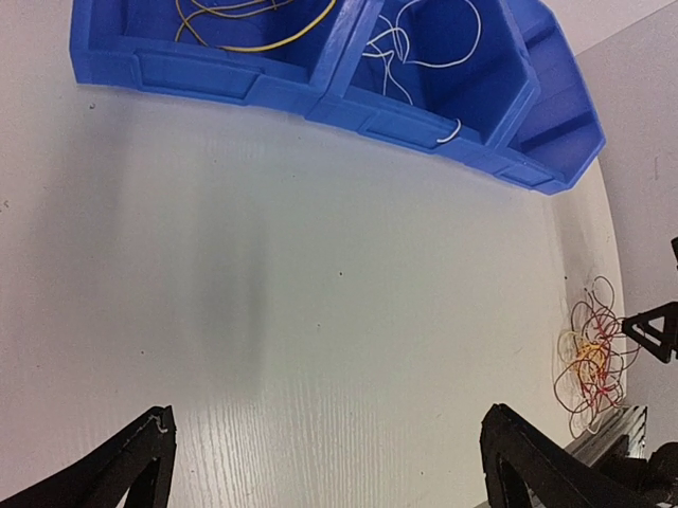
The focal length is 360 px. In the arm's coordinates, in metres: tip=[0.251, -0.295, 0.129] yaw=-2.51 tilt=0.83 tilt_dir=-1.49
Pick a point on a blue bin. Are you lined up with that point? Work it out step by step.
Blue bin: pixel (123, 47)
Where the gripper would land, going straight down: (224, 380)
Offset right in the image ≈ -0.087 m
Offset up in the image ≈ 0.171 m
Image right, in the arm's axes = (cos(yaw), sin(yaw)) = (cos(-2.51), sin(-2.51)) = (-0.807, -0.590)
Image up, in the arm's axes = (-sin(yaw), cos(yaw)) = (0.590, -0.807)
Move = offset right × image right + offset up × image up = -0.087 × (-0.807, -0.590) + 0.171 × (0.590, -0.807) = (0.171, -0.087) m
Goal = tip + move = (0.251, -0.295) + (0.171, -0.087) = (0.422, -0.382) m
Distance to move = √(0.171² + (-0.087)²) = 0.192 m
Lined up (within 0.02 m)? 0.192 ≥ 0.02, so no
